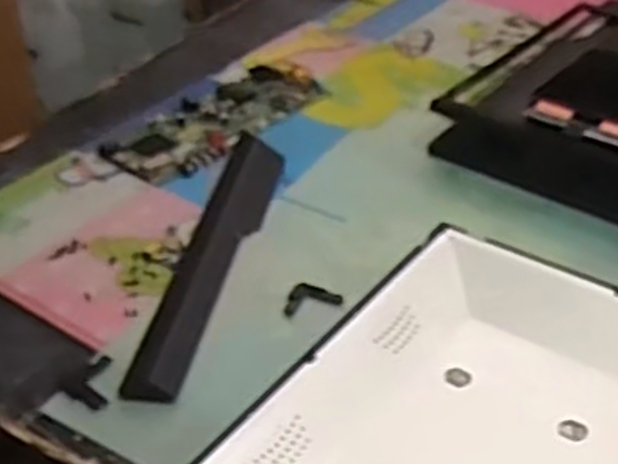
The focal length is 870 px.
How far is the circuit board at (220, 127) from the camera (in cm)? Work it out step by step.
Opposite edges: (124, 171), (303, 71)
Real span ~ 24.0 cm
Span in the image = sqrt((303 - 124)**2 + (171 - 71)**2) = 205 px
Depth = focal length * real span / span in the image = 870 * 24.0 / 205 = 101.9 cm
